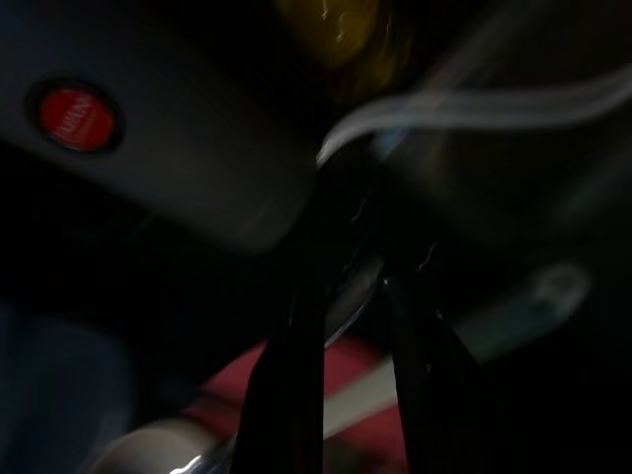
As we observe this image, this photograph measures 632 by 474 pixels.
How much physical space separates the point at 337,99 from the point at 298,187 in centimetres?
9.9

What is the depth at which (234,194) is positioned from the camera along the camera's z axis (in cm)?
29.2

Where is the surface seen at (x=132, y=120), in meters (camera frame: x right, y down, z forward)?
(-0.108, -0.066, 0.231)

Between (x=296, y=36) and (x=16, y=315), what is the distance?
0.305 m

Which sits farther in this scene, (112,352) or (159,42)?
(112,352)

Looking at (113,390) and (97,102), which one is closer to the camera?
(97,102)

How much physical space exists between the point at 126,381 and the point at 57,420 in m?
0.050

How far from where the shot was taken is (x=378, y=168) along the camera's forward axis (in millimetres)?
294

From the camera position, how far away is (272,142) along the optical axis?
0.287 meters

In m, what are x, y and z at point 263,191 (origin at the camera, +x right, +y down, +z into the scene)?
(-0.042, -0.033, 0.297)

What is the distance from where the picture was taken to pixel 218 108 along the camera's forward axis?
256 mm

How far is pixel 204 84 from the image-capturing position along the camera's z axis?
247 millimetres

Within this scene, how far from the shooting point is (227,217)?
30.8 centimetres

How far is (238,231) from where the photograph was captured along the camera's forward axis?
0.321 m

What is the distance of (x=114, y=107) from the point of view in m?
0.223

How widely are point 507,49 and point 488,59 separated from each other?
16 mm

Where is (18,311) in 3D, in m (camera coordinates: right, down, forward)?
(-0.226, 0.057, 0.301)

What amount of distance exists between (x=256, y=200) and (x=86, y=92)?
0.414ft

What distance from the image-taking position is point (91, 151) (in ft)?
0.793

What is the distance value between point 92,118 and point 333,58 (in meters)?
0.197
